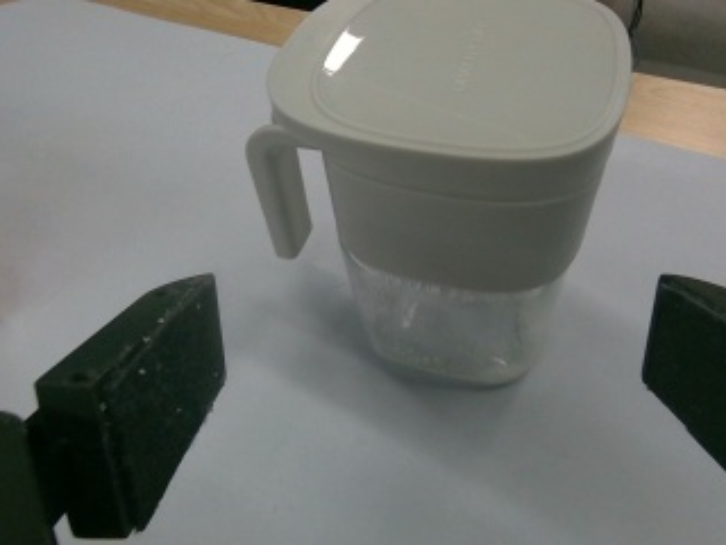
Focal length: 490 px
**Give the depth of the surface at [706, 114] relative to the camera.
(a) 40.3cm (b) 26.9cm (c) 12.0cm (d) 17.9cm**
(b) 26.9cm

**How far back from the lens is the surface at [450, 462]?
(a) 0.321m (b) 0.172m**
(b) 0.172m

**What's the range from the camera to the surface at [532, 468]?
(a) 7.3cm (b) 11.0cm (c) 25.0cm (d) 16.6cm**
(d) 16.6cm

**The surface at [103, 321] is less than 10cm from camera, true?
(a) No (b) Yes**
(a) No

